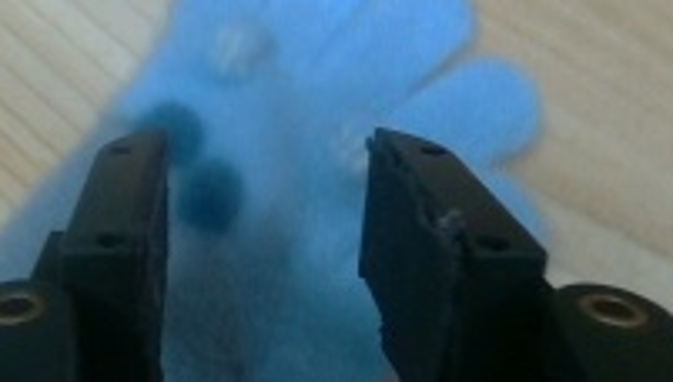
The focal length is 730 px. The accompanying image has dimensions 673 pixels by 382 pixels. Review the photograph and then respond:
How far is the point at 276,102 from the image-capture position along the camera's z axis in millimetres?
136

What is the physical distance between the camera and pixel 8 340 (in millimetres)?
62

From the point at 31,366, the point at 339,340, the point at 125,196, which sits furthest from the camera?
the point at 339,340

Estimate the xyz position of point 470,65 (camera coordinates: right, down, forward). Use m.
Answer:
(0.026, -0.026, 0.156)

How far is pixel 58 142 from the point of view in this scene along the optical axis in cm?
13.7

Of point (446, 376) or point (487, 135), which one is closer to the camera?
point (446, 376)

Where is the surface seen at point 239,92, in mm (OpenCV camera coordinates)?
(-19, -19, 138)

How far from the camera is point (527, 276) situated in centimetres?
7.3

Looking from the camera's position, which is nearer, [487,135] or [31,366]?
[31,366]

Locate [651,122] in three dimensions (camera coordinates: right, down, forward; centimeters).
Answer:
(6.1, -1.4, 15.9)

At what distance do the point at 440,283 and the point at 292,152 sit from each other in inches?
2.39

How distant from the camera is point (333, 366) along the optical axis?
13.0cm

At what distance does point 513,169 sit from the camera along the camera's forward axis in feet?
0.494

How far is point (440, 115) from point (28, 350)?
9.8cm

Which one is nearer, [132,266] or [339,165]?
[132,266]

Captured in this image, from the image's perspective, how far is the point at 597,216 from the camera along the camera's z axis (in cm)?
15.0

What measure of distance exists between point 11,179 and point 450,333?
0.095m

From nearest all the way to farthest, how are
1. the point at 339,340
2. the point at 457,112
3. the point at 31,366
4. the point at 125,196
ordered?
the point at 31,366 < the point at 125,196 < the point at 339,340 < the point at 457,112

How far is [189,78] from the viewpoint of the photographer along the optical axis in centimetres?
14.1

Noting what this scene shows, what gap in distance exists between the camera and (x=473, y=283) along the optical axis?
0.238 feet

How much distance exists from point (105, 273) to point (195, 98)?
72 millimetres

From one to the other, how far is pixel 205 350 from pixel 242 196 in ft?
0.091
